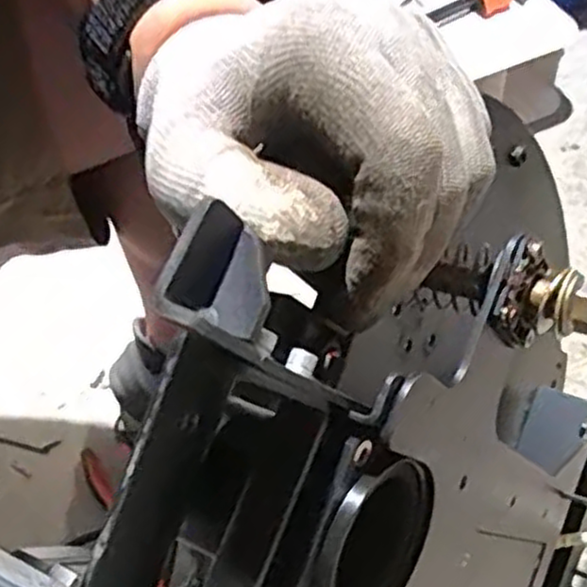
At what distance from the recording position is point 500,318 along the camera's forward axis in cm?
23.3

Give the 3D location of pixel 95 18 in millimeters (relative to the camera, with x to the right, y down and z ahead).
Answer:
(-67, -94, 290)

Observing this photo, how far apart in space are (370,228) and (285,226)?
0.074 feet

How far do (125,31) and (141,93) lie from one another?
0.02 m

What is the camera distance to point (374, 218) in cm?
19.2

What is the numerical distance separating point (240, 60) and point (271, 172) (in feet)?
0.12

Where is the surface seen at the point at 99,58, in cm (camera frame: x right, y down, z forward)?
(-6.7, -8.2, 29.4)

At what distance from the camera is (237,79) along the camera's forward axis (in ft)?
0.69

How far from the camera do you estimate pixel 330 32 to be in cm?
19.8

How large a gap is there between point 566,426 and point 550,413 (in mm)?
14

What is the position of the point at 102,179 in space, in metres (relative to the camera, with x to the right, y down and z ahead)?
(-0.112, -0.066, 0.489)

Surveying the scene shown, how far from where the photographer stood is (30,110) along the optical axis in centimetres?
44.4

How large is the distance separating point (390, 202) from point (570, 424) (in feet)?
0.98

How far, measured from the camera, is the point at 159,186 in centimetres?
21.2

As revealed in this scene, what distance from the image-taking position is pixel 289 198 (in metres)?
0.19

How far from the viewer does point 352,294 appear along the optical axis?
21.1 centimetres

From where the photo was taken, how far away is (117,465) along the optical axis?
0.77 m
